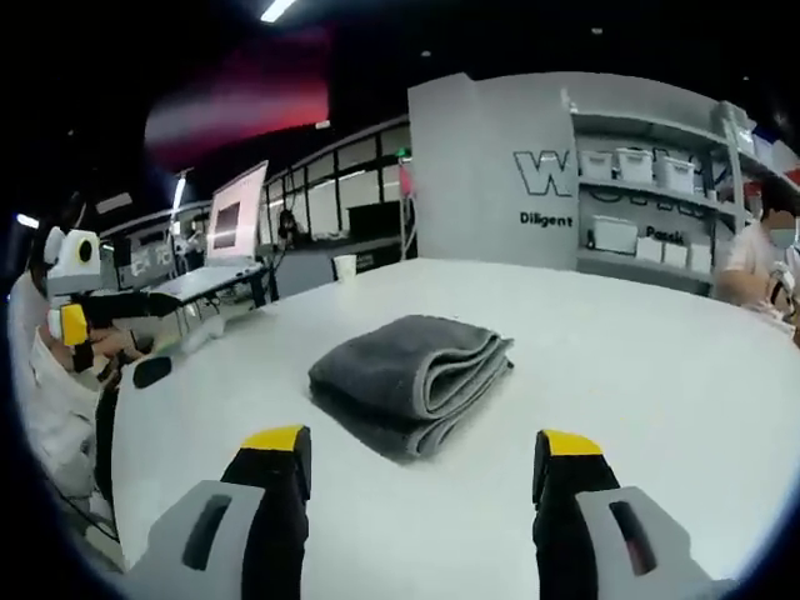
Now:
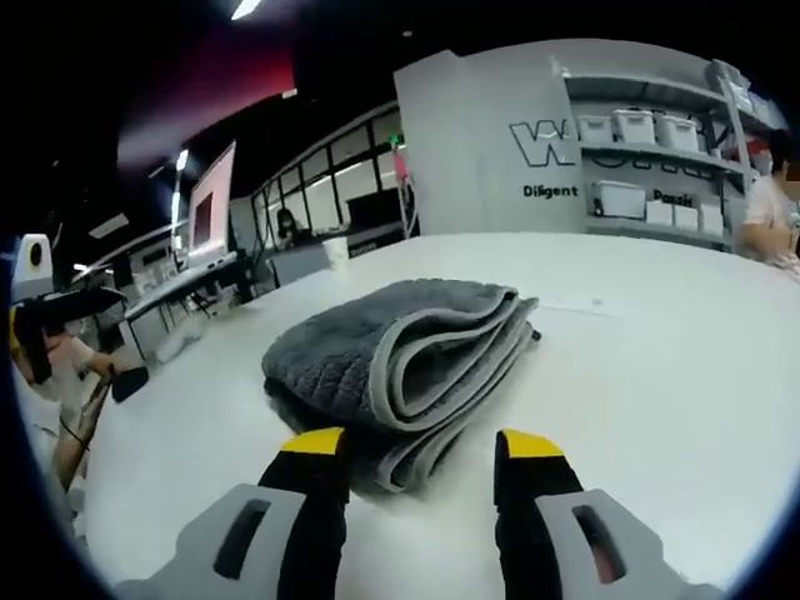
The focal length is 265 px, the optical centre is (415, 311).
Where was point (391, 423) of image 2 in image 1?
[423, 413]
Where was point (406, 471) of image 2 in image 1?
[424, 444]
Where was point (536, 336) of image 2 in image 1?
[510, 365]
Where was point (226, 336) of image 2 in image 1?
[250, 339]
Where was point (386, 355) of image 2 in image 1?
[424, 375]
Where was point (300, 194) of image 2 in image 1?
[303, 195]
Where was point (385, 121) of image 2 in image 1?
[394, 134]
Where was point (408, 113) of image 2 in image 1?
[417, 132]
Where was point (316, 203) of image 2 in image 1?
[317, 205]
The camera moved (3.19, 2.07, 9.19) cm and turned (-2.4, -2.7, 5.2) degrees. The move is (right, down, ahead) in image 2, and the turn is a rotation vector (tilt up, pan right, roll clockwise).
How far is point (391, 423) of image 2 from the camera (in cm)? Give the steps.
Same point in image 1: (423, 413)
Lens distortion: small
With the camera's turn undone = (423, 413) rotated by (2.4, 2.7, -5.2) degrees = (444, 399)
Disparity in x = 444 - 391 = 53 px
Pixels from centre = 444 - 415 = 29 px
Depth = (focal length * move right - pixels from centre * move ahead) / disparity = (265 * 3.19 - 29 * 9.19) / 53 = (845.35 - 266.51) / 53 = 578.84 / 53 = 10.9 cm
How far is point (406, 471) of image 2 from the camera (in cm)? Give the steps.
Same point in image 1: (424, 444)
Lens distortion: too large to triangulate
Depth: about 11.2 cm
